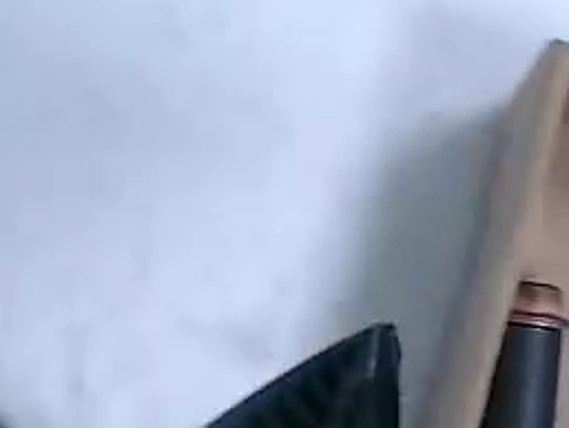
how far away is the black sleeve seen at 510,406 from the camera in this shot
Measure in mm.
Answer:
215 mm
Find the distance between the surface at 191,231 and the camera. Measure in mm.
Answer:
238 mm
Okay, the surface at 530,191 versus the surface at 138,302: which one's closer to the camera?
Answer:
the surface at 530,191
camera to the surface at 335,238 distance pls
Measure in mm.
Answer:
236 mm
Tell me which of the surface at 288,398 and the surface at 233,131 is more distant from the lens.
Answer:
the surface at 233,131
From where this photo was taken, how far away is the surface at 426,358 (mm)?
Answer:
233 mm
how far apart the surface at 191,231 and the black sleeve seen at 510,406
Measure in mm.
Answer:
83 mm
